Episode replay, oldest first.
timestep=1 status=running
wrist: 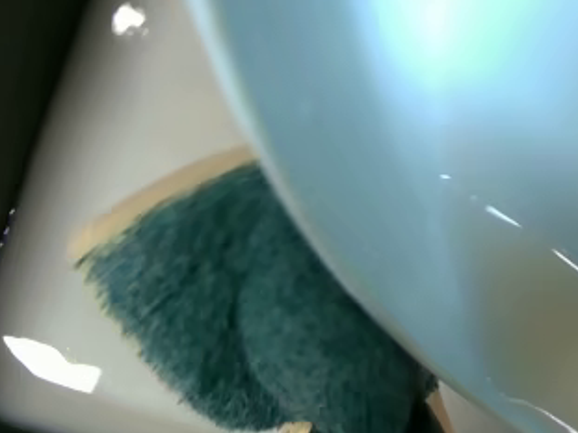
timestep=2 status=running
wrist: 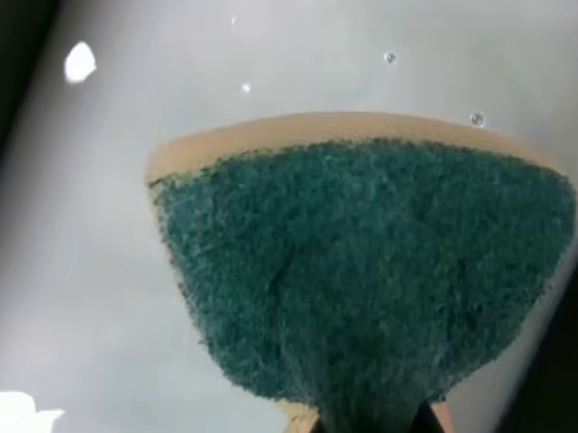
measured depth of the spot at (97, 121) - 18.1 cm.
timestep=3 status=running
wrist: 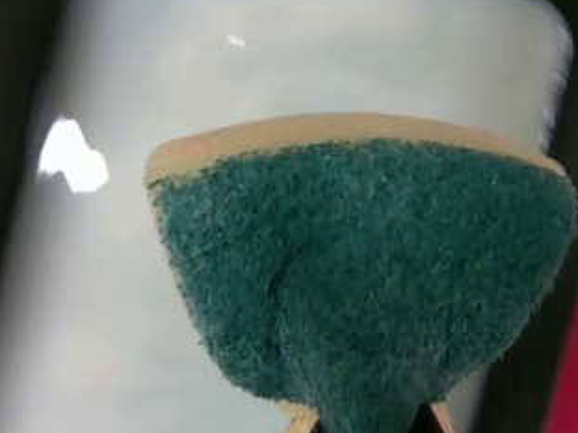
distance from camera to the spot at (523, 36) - 21.2 cm.
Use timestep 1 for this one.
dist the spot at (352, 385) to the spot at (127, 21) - 12.9 cm.
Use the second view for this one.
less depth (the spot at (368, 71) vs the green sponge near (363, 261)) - The green sponge near (363, 261).
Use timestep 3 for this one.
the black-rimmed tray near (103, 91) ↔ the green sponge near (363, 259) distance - 15.4 cm.
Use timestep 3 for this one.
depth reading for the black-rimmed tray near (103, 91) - 21.3 cm.
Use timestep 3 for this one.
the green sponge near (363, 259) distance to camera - 8.6 cm.
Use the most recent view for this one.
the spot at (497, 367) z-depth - 21.1 cm.
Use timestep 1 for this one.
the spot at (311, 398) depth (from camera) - 7.8 cm.
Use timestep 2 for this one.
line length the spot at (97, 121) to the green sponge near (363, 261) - 11.8 cm.
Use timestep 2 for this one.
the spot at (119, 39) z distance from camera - 17.7 cm.
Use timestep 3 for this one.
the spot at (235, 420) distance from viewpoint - 21.9 cm.
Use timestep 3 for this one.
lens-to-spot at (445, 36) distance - 21.2 cm.
